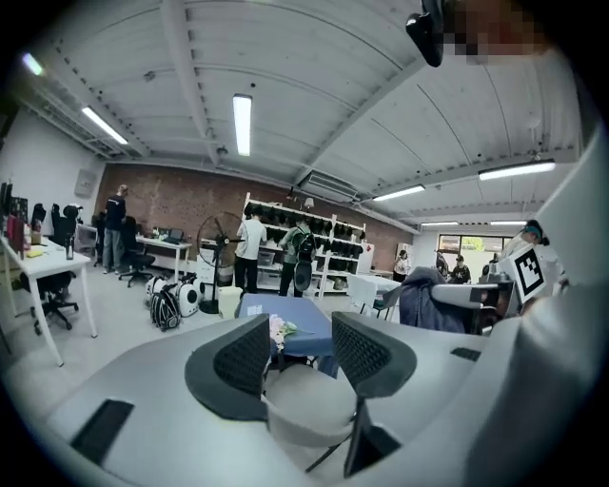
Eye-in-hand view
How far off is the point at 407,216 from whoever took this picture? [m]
4.382 m.
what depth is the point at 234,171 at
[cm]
306.3 cm.
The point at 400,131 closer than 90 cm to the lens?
No.
